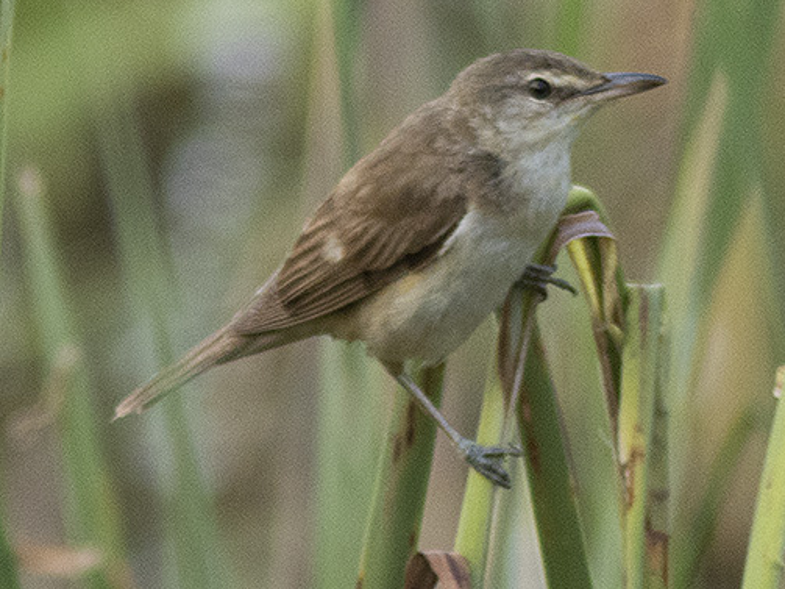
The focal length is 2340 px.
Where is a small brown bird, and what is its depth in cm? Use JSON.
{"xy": [428, 232], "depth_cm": 67.3}
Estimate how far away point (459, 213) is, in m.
0.672
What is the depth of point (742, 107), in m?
0.551
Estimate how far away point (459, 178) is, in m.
0.675
